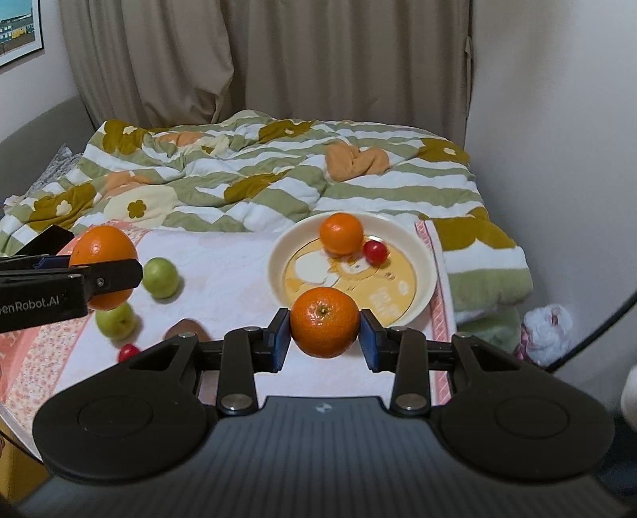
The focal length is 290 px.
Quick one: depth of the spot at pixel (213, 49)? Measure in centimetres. Maybe 106.9cm.
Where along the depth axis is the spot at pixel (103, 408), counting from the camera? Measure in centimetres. About 4.4cm.
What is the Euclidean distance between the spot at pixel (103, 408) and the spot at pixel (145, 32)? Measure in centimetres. Approximately 164.8cm.
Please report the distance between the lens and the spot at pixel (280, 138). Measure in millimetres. Somewhere near 1131mm.
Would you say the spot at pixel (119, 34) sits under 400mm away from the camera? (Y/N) N
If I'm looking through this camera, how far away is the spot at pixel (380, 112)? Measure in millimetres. It's roughly 1353mm from the lens.
